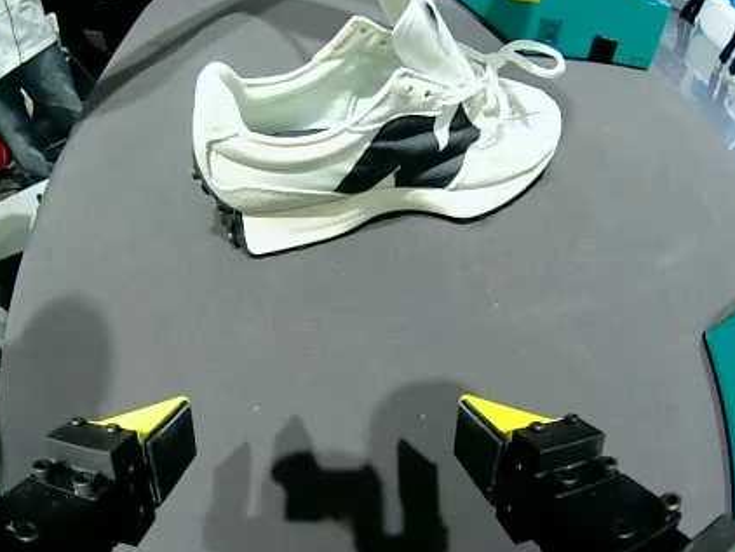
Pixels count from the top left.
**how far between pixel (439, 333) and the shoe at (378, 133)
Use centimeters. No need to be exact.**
around 13 cm

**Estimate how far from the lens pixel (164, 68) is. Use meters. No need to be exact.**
around 0.40 m

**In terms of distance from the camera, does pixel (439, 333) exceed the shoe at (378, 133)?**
yes

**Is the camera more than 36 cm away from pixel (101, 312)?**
no

